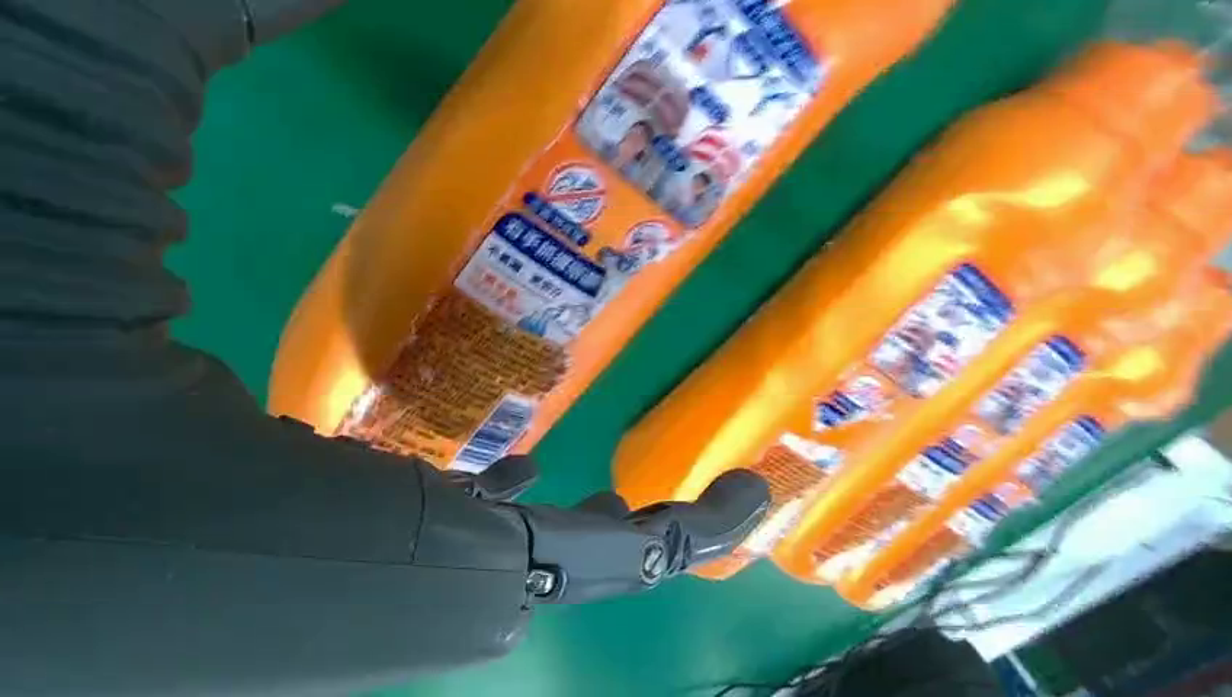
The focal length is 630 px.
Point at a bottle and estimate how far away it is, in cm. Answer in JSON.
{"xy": [990, 209], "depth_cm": 22.2}
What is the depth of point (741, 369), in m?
0.266
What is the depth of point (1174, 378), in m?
0.335
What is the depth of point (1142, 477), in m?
0.613
